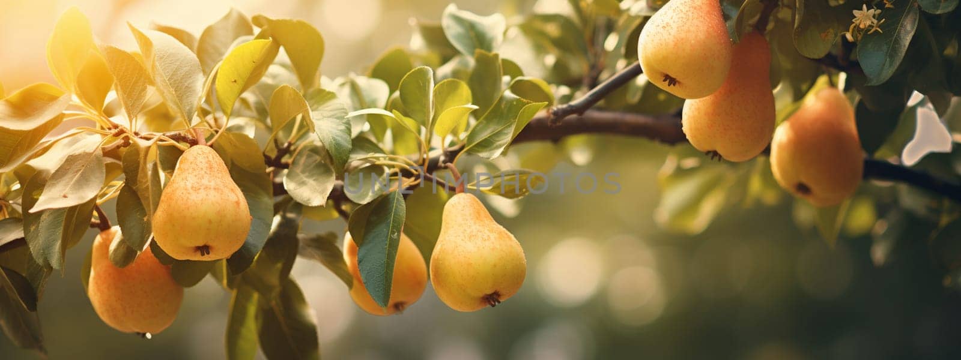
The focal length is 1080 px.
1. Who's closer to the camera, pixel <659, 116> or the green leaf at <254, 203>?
the green leaf at <254, 203>
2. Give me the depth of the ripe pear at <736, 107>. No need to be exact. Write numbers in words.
seventy-four centimetres
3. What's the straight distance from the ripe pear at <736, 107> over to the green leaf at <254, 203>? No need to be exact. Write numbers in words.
thirty-three centimetres
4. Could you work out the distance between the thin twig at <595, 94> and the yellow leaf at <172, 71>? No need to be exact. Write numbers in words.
thirty centimetres
